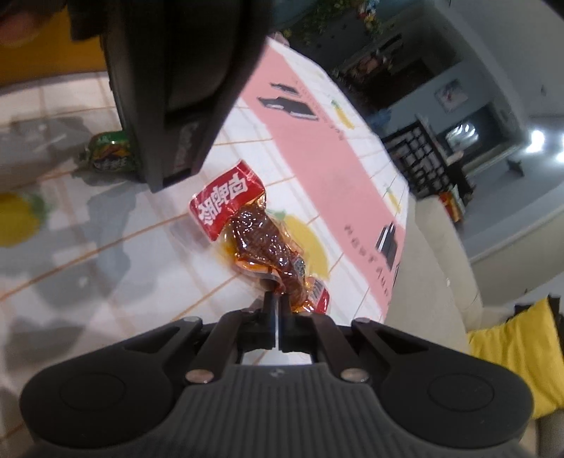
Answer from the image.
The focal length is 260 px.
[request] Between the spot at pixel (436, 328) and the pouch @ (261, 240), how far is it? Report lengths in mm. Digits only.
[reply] 491
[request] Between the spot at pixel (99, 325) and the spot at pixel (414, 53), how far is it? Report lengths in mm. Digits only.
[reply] 6062
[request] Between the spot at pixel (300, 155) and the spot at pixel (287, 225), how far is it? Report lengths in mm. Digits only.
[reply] 125
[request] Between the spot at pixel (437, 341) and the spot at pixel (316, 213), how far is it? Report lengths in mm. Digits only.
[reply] 389
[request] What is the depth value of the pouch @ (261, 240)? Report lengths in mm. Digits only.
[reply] 152
